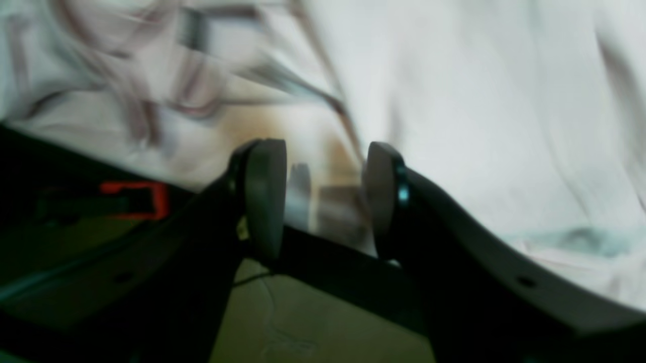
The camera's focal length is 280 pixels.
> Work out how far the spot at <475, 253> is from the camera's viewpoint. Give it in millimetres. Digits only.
61
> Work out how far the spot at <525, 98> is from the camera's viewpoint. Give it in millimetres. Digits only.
142
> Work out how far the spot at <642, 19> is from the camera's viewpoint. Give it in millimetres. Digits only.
127
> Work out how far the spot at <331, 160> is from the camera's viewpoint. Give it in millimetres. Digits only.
172
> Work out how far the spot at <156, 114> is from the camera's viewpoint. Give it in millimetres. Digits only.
184
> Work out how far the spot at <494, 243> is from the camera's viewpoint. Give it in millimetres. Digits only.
65
